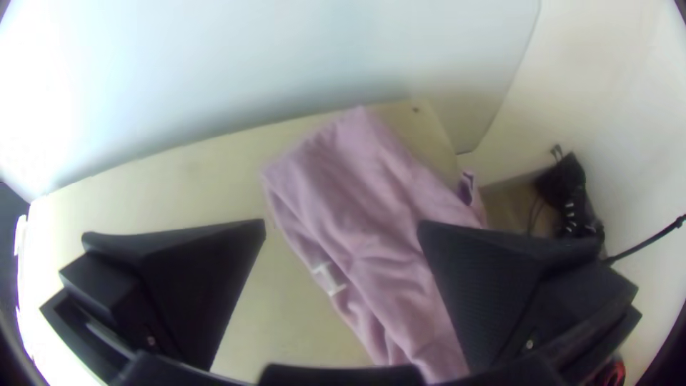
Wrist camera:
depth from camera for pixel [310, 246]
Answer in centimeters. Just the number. 20.4
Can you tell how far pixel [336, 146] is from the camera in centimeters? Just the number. 24.7
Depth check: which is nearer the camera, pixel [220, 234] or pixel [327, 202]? pixel [220, 234]
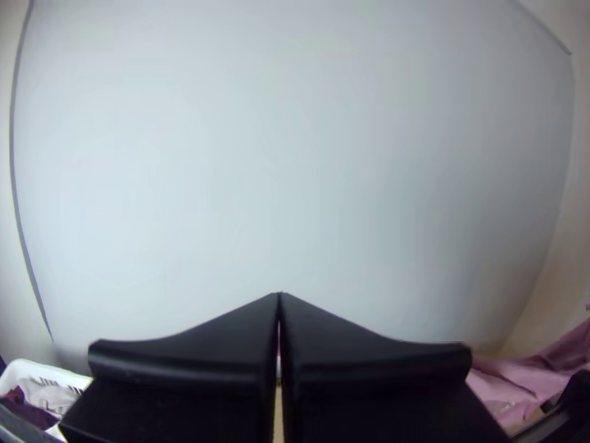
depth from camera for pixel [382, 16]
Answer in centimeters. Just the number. 52.9
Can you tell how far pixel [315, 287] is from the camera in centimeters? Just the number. 67.9
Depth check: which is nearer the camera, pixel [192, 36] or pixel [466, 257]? pixel [192, 36]
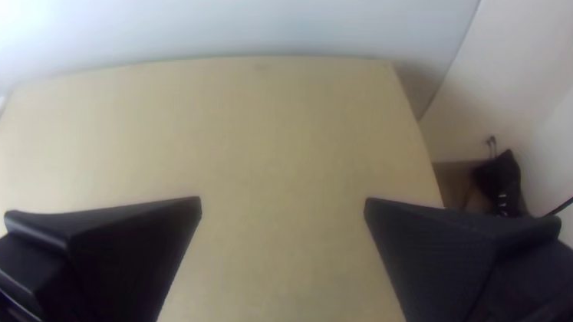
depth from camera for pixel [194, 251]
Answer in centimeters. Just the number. 34.5
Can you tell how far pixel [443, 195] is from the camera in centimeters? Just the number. 128.9
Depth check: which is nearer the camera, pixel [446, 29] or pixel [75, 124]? pixel [75, 124]
